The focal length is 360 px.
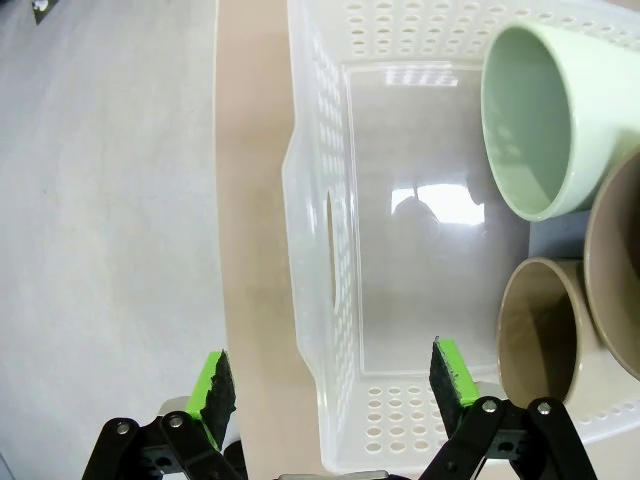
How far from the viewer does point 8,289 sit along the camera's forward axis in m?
1.318

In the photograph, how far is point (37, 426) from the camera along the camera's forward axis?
150.7 centimetres

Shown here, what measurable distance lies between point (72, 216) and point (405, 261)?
1391 millimetres

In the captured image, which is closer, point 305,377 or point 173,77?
point 305,377

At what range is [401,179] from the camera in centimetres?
19.4

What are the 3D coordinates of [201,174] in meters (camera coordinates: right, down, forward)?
(-0.361, -0.217, 1.056)

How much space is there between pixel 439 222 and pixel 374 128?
64 mm

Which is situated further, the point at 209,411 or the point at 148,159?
the point at 148,159

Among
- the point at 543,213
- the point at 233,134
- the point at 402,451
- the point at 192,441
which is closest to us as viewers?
the point at 192,441

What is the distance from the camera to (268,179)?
0.674ft

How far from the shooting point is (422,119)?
0.186 m

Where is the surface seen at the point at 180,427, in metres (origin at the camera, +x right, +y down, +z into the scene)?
(-0.040, 0.052, 0.090)

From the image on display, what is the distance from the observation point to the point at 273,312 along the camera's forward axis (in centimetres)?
22.2

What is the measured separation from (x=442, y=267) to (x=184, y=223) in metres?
1.023

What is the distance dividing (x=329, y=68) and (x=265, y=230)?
0.099 metres

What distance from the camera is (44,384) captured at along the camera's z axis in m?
1.392

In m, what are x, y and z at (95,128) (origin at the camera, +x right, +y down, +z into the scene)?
(-0.812, -0.423, 1.091)

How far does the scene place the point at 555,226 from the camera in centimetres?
18.4

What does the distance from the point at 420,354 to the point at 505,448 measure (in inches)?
4.87

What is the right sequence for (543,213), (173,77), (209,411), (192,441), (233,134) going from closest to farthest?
(192,441)
(209,411)
(543,213)
(233,134)
(173,77)

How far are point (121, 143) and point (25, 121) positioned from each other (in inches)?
25.71

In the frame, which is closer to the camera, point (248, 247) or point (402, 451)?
point (402, 451)

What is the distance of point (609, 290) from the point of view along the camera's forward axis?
0.368 feet
